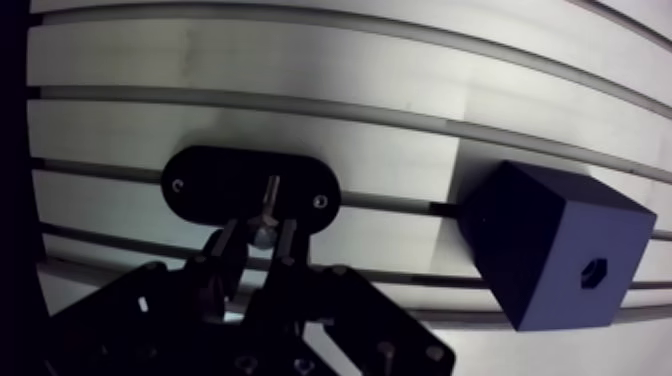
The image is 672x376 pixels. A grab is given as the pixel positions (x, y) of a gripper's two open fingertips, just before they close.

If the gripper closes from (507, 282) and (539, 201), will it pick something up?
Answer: No

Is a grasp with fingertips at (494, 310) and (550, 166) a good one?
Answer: Yes

